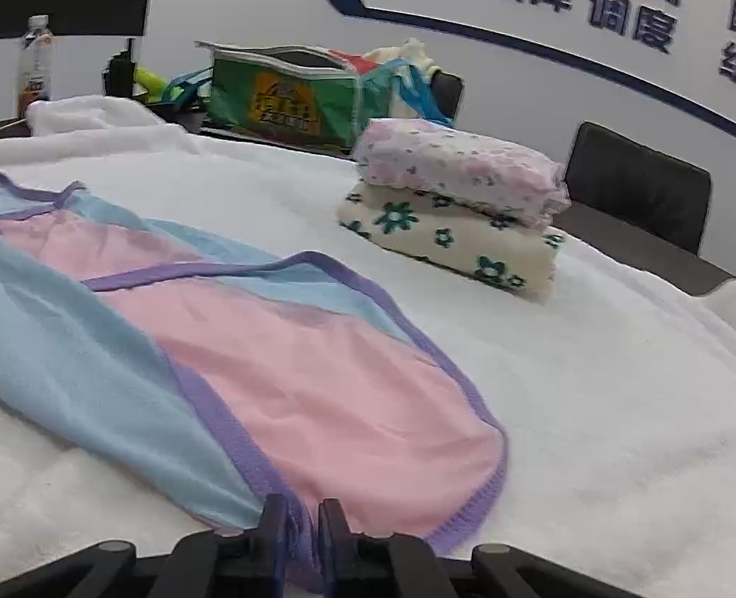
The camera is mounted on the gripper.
Of the two, the garment seen at (193, 342) and the bottle seen at (37, 62), which is closest to the camera?

The garment

Estimate how far from the lens point (57, 342) is. I need it in meters.

Roughly 0.213 metres

Does point (257, 152) appear closer to the camera than point (467, 274) in this picture?

No

Who's farther from the camera here, point (348, 65) or point (91, 64)?

Point (91, 64)

Compare the depth of point (442, 20) and point (245, 242); which is closer to the camera?

Point (245, 242)

